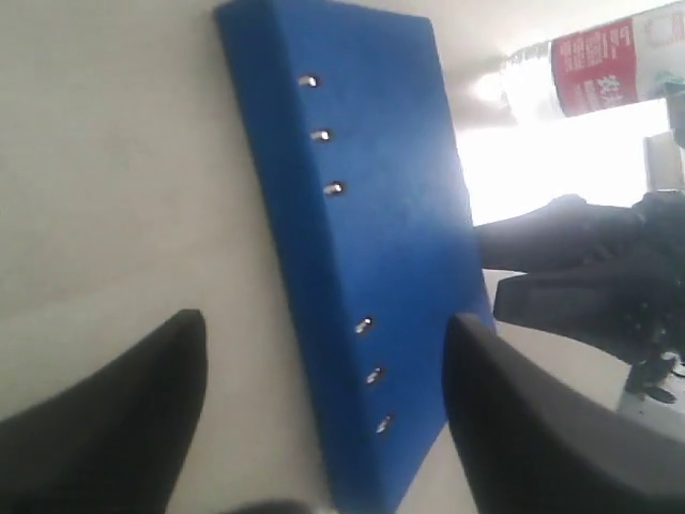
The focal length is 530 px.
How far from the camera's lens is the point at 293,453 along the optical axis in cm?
18.3

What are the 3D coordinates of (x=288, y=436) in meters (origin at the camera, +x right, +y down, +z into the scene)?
(-0.018, 0.070, 0.182)

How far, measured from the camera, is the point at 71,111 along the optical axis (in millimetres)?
137

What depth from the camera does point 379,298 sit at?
190 mm

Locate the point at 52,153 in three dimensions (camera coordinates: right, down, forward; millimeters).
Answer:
(-71, -20, 132)

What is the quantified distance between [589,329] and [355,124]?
0.14 m

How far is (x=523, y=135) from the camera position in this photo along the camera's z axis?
1.426ft

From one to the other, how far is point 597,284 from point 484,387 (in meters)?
0.16

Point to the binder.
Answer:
(375, 214)

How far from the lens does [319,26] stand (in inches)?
7.03

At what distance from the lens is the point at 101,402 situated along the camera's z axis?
7.3 cm

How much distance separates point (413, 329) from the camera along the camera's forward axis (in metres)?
0.21

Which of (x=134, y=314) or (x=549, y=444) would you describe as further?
(x=134, y=314)

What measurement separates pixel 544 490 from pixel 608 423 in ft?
0.04

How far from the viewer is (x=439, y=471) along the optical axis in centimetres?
26.2

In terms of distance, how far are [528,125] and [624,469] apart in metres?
0.41

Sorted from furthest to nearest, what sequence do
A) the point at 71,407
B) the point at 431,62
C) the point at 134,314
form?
1. the point at 431,62
2. the point at 134,314
3. the point at 71,407

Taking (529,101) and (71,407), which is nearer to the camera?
(71,407)
